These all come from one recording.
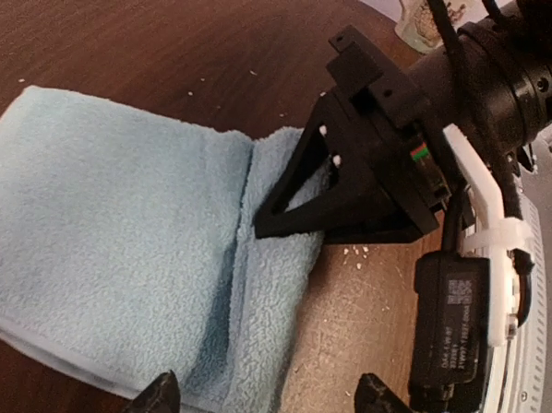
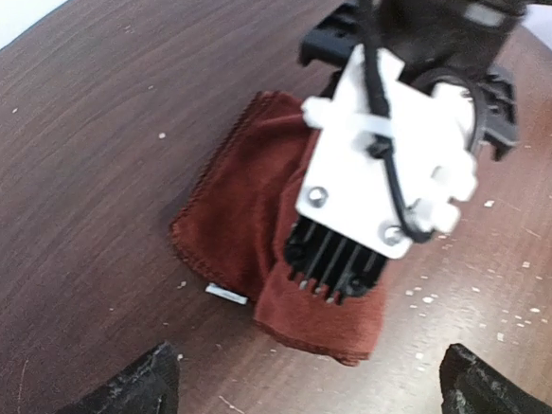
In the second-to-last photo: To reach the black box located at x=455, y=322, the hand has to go right.
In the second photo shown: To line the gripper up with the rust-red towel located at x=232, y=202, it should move 5 cm left and 0 cm up.
